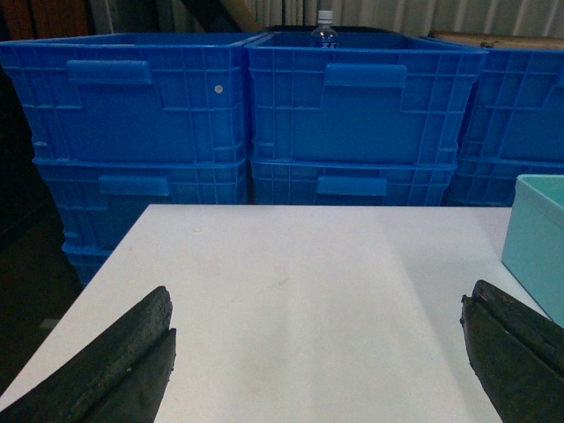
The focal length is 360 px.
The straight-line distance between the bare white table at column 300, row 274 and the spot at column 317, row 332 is 0.086 m.
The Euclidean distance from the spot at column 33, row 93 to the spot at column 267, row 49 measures 0.313 m.
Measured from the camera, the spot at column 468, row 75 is 0.467 m away.
